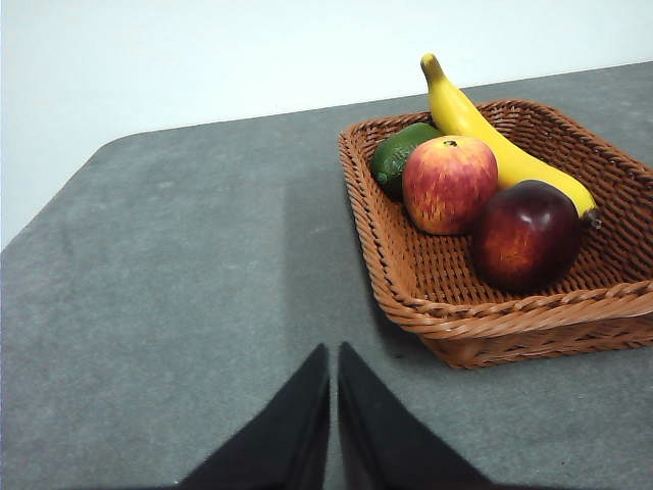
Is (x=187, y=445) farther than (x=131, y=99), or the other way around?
(x=131, y=99)

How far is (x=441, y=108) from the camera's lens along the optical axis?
408 mm

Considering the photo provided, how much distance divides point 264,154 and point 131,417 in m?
0.382

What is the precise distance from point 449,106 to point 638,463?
29.5 cm

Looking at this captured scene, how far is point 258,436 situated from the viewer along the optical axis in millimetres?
79

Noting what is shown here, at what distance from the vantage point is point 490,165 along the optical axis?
1.076ft

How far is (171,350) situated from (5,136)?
584 mm

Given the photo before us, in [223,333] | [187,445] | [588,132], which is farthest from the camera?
[588,132]

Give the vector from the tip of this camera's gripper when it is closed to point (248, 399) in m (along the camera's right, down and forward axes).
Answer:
(-0.049, 0.057, 0.137)

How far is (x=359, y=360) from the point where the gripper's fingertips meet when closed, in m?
0.015

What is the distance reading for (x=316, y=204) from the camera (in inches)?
17.63

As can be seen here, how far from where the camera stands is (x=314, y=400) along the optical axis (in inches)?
3.59

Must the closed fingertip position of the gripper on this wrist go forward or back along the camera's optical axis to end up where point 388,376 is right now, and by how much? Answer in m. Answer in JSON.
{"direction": "forward", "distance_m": 0.140}

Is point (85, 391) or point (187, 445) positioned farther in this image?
point (85, 391)

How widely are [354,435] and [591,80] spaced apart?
751 millimetres

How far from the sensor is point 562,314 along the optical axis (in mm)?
206

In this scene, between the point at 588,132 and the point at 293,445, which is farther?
the point at 588,132

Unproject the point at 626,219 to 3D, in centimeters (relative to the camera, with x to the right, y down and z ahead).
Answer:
(19.0, -1.7, 30.2)

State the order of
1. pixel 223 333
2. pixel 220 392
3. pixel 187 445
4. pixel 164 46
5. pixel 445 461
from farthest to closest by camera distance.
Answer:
pixel 164 46 → pixel 223 333 → pixel 220 392 → pixel 187 445 → pixel 445 461

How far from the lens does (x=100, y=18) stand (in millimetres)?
617

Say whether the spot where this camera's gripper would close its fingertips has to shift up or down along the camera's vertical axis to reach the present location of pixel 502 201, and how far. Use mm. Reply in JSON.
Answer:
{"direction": "up", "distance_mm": 56}

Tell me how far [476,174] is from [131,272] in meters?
0.281

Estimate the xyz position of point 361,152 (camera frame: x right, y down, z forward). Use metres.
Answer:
(0.025, -0.085, 0.421)

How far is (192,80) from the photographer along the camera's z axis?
2.197 feet

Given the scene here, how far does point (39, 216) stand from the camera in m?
0.491

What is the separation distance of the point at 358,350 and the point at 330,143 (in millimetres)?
363

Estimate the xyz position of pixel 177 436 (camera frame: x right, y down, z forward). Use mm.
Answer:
(-83, 101, 245)
